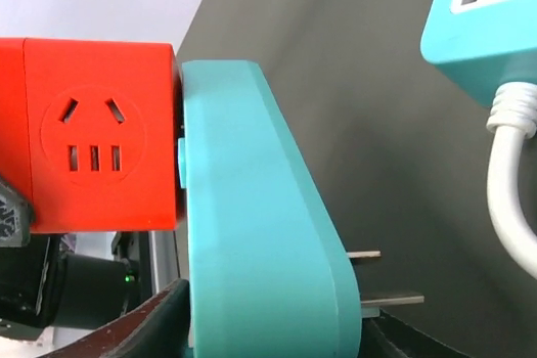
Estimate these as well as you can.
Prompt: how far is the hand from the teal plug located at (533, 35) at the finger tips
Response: 108 mm

